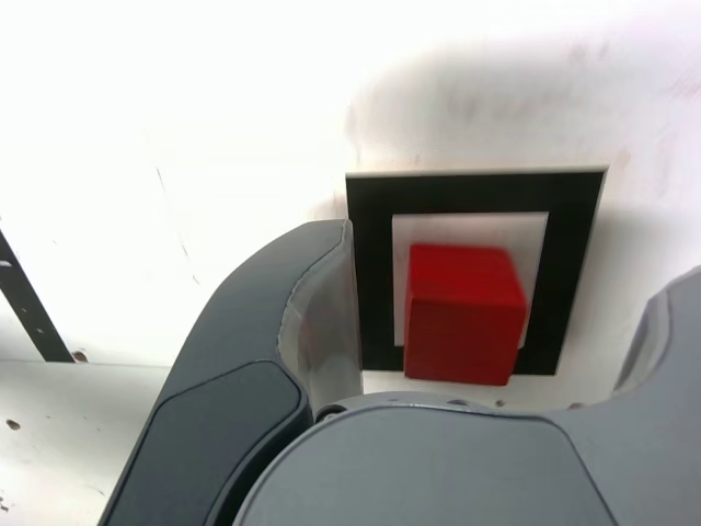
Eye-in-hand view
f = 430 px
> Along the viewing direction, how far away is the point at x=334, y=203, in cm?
The depth is 17.6 centimetres.
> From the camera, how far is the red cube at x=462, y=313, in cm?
The red cube at x=462, y=313 sits about 15.0 centimetres away.
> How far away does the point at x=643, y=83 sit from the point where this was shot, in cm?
Around 14.1 centimetres.
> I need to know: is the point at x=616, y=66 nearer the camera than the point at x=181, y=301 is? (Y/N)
Y.
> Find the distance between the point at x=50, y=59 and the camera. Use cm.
The point at x=50, y=59 sits about 16.0 centimetres away.
